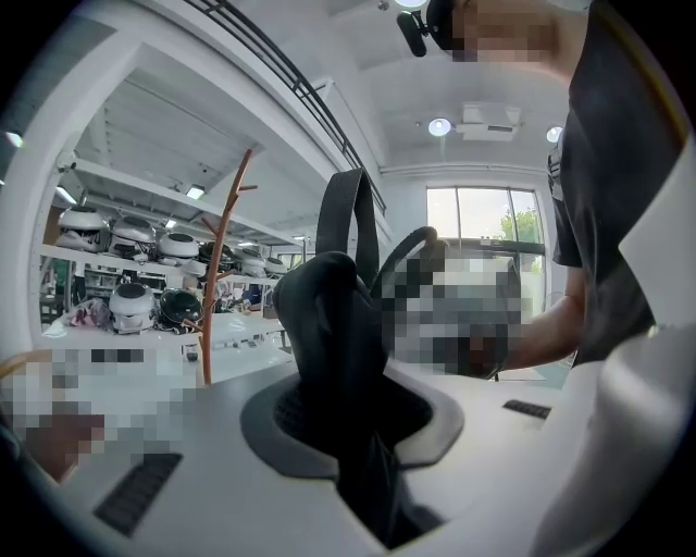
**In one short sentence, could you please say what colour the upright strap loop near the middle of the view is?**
The strap loop is black.

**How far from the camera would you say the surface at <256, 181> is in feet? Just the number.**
7

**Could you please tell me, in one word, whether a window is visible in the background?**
Yes

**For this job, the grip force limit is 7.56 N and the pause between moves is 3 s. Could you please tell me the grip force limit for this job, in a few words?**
7.56 N

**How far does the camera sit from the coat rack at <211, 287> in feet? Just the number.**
2

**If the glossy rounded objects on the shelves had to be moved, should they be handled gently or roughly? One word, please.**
Gently

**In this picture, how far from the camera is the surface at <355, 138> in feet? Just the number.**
12

